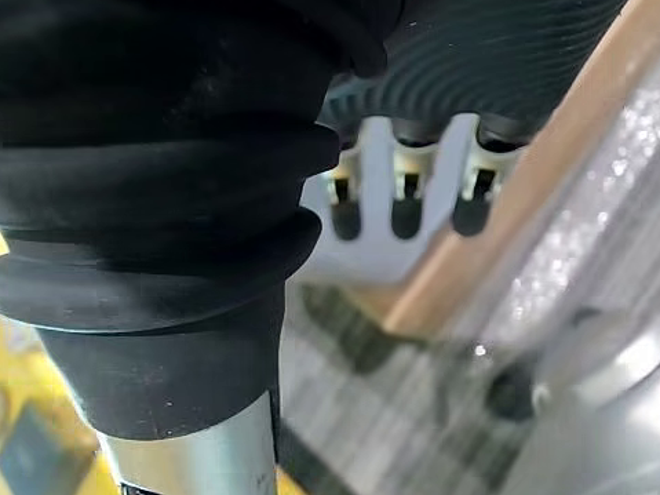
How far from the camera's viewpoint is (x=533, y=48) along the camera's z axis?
0.09m

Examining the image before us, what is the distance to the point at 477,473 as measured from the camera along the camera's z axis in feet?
1.73

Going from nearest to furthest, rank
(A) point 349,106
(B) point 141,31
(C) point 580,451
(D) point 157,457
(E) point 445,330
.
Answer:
1. (B) point 141,31
2. (D) point 157,457
3. (A) point 349,106
4. (C) point 580,451
5. (E) point 445,330

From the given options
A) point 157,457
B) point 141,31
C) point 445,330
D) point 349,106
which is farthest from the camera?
point 445,330

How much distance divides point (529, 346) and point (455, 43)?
20.52 inches

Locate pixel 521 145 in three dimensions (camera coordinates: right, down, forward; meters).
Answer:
(0.066, -0.035, 0.144)

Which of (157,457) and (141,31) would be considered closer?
(141,31)

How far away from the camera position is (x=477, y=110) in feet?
0.37

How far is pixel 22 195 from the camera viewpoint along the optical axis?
1.96 inches

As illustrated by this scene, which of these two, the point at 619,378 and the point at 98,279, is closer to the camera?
the point at 98,279

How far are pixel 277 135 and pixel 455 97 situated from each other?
0.06 m

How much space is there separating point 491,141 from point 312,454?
619mm

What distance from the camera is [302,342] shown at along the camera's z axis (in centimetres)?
67.7

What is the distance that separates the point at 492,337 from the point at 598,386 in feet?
1.13

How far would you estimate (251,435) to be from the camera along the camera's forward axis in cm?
8.1

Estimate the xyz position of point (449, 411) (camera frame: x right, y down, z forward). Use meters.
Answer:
(0.168, 0.229, 0.556)

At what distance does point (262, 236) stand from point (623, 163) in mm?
588

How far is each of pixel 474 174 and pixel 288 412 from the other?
602 millimetres

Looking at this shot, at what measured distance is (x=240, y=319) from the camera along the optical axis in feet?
0.22

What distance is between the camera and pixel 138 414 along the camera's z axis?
0.07m

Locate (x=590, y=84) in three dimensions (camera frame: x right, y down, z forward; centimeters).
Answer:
(30.6, -19.0, 49.6)

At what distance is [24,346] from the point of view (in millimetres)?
623

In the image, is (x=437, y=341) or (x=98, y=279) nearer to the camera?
(x=98, y=279)
